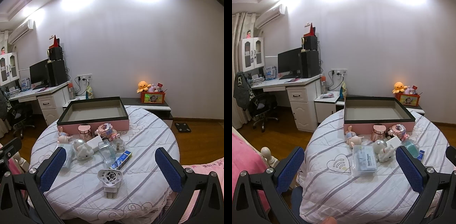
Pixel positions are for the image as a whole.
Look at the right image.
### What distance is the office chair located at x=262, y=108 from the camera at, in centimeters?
144.5 centimeters, roughly.

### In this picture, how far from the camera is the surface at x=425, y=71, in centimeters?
Roughly 122.8 centimeters from the viewpoint.

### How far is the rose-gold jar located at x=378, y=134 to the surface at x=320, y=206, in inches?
Somewhere around 11.0 inches.

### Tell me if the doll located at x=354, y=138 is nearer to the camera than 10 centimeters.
no

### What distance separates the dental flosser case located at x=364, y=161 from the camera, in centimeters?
25.1 centimeters.

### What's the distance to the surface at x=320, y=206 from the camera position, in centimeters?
Looks like 19.9 centimeters.

